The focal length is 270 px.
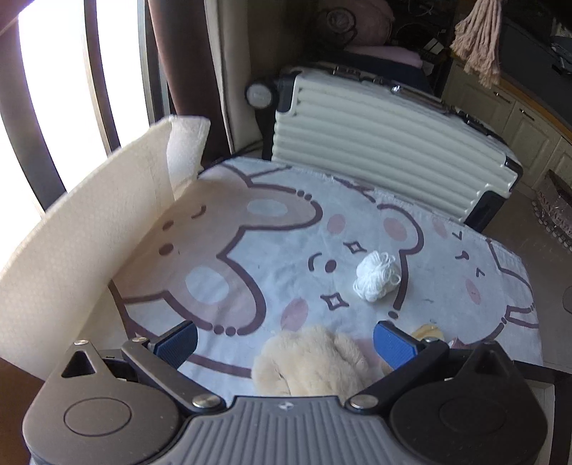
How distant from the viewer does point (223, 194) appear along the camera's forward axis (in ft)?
1.46

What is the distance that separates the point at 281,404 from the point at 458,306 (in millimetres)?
390

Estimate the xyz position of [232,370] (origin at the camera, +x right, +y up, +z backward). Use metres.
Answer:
(-0.057, -0.120, -0.271)

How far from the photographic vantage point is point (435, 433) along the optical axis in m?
0.04

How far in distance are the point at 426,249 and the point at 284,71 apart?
407mm

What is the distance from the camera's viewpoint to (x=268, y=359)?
0.25 metres

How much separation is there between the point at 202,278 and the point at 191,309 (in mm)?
46

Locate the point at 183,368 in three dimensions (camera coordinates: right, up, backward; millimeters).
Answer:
(-114, -121, -266)

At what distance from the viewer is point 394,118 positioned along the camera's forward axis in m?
0.36

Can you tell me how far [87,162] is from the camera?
33.2cm

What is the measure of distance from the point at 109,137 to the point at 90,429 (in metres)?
0.47

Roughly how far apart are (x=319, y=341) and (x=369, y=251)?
19.8 cm

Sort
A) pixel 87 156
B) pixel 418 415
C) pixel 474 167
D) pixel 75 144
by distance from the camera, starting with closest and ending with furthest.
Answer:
pixel 418 415
pixel 75 144
pixel 87 156
pixel 474 167

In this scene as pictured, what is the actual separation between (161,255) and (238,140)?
287 mm

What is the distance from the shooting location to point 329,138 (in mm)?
435

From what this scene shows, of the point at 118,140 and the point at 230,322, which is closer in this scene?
the point at 230,322

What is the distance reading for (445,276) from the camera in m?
0.38

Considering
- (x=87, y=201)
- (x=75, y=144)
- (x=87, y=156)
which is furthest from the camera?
(x=87, y=156)

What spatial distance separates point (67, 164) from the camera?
285 mm

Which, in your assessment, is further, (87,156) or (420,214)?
(420,214)

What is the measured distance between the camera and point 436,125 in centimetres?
34.5

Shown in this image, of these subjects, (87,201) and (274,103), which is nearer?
(87,201)

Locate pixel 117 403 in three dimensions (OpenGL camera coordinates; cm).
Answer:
(-4.4, -3.7, -5.2)
